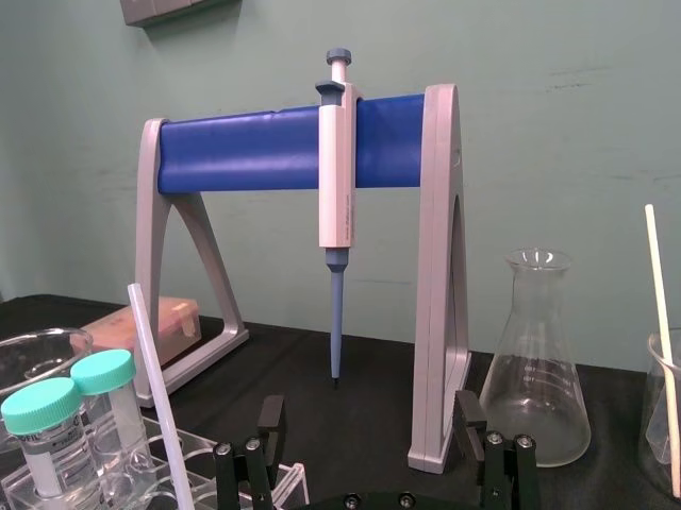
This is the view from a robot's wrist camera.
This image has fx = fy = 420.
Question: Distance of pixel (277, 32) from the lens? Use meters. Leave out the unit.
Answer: 0.737

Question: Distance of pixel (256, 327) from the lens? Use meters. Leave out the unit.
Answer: 0.575

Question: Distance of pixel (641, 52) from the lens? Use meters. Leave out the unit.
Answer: 0.526

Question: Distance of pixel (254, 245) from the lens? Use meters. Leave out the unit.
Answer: 0.898

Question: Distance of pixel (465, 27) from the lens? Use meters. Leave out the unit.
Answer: 0.608

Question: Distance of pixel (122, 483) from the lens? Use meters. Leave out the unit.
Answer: 0.259

